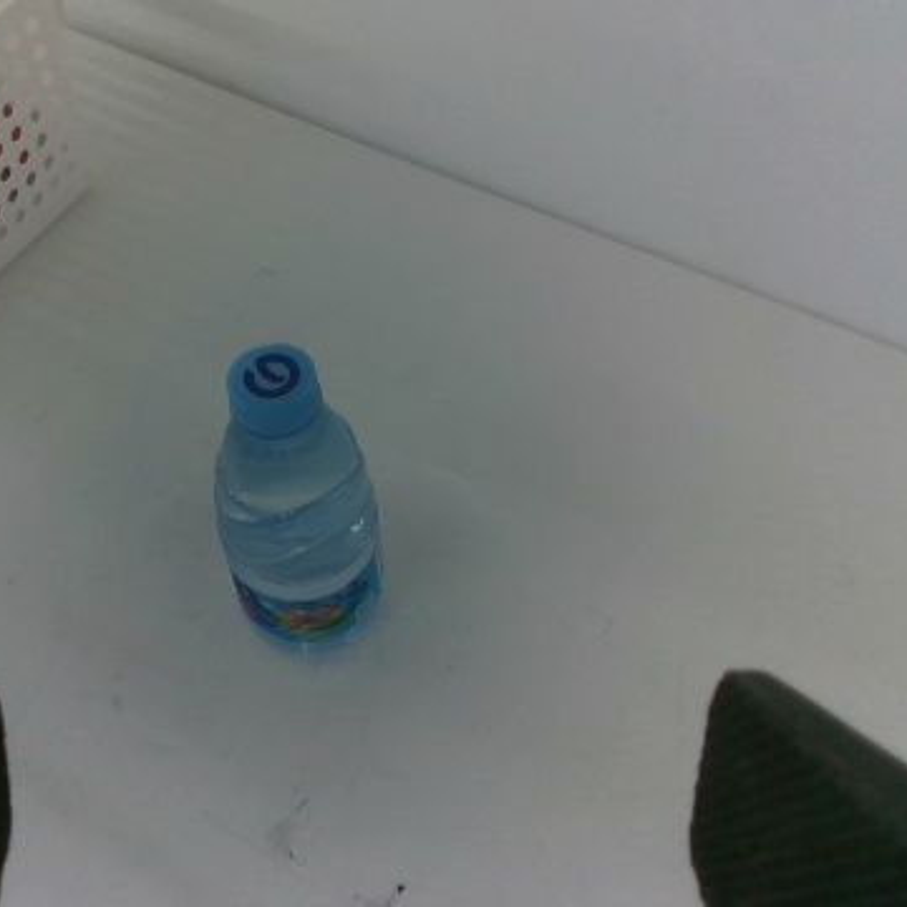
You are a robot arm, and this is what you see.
fingertip plane to the bottle at (x=298, y=505) (cm) = 27.7
side offset the bottle at (x=298, y=505) (cm; use signs: + is right) = -0.4
